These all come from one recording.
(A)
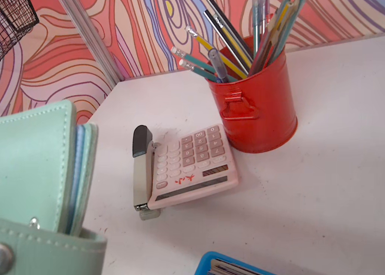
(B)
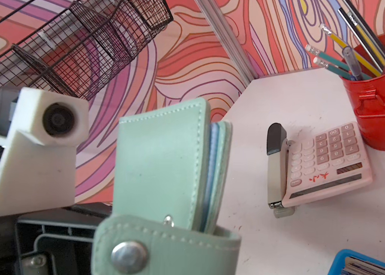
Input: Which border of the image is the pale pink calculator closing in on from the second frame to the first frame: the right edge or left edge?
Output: left edge
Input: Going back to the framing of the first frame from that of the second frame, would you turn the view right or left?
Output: right
